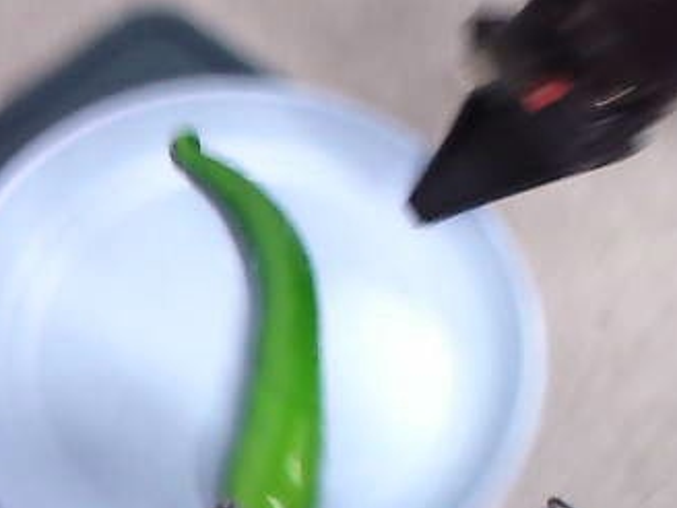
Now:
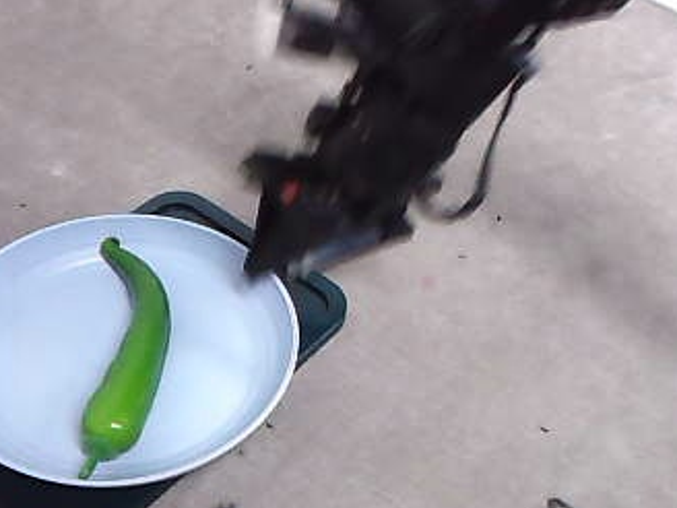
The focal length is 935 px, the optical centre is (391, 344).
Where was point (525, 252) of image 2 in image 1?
hidden
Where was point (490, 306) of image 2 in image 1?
hidden
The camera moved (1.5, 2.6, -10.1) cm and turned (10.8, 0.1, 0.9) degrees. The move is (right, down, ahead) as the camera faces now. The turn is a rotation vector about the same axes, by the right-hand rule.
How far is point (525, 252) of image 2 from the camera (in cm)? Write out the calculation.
In image 1: hidden, so can't triangulate
Depth by eye ≈ 66.9 cm
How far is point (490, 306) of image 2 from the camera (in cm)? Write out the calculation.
In image 1: hidden, so can't triangulate
Depth by eye ≈ 63.1 cm
